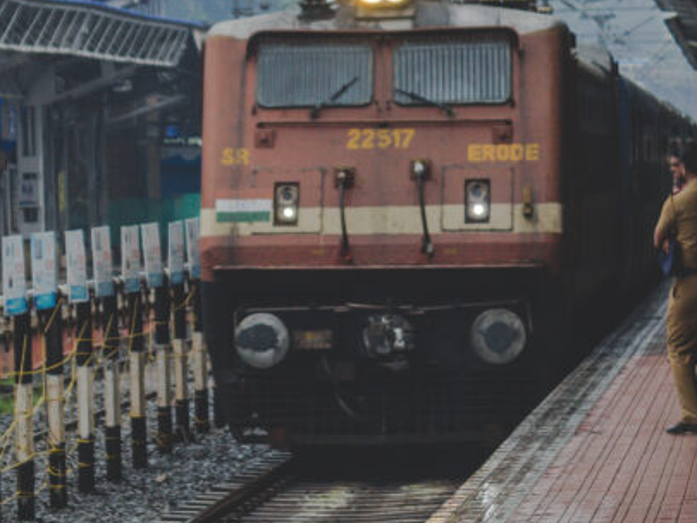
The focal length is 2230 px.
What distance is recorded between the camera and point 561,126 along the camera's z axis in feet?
46.7

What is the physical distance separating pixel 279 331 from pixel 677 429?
272 cm

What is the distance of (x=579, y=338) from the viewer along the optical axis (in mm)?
17828

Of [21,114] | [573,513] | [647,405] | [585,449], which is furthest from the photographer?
[21,114]

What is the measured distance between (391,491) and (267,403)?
3.54ft

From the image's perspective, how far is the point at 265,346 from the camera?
1434 centimetres

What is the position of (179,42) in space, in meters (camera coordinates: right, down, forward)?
(-3.14, -4.08, 41.31)

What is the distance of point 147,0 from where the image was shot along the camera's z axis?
51.8 meters

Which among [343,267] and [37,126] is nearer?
[343,267]

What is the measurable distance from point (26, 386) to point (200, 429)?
4746mm

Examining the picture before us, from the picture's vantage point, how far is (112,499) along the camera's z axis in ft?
47.4

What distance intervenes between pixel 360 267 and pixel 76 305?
2.94m

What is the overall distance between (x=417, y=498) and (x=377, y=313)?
1183 millimetres

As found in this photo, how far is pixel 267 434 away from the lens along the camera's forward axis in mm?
16005

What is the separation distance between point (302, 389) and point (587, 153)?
265 centimetres

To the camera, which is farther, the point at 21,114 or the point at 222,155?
the point at 21,114

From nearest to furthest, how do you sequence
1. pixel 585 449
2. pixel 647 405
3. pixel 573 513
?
pixel 573 513, pixel 585 449, pixel 647 405

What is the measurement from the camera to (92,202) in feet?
136

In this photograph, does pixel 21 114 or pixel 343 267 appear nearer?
pixel 343 267

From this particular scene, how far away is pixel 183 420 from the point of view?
1743 cm

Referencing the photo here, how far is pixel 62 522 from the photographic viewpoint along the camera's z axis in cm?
1341

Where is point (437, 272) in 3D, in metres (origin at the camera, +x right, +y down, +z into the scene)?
(0.57, 0.07, 14.27)

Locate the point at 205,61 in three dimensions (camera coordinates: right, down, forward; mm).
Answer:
(-948, -1330, 14736)
